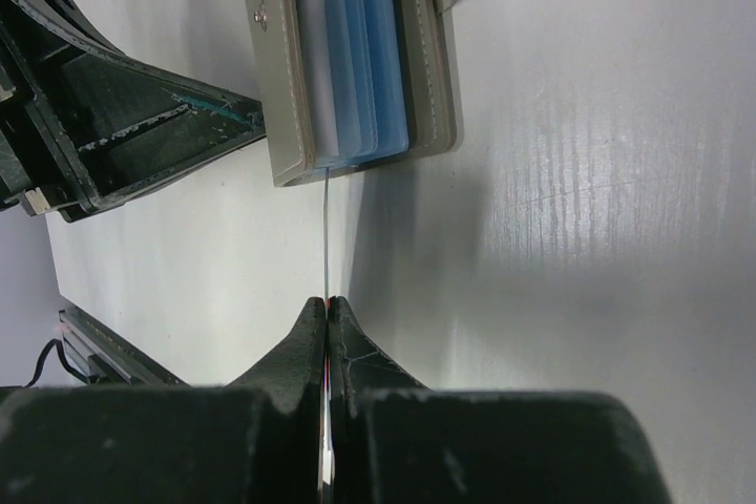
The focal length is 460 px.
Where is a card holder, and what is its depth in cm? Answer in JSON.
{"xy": [387, 125], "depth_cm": 14.0}
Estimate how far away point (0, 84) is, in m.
0.172
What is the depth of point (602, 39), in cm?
10.6
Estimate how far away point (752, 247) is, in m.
0.092
